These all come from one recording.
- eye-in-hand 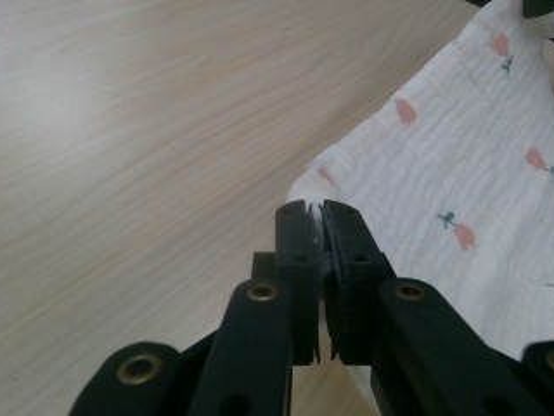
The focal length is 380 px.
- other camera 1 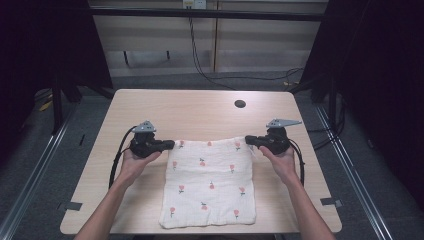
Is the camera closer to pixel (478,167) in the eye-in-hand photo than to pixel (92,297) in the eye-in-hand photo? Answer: No.
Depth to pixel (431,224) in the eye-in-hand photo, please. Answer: 19.7cm.
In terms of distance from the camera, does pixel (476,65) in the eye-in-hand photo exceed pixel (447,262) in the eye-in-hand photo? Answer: Yes.
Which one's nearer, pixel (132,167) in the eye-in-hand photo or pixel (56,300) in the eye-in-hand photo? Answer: Pixel (56,300) in the eye-in-hand photo.
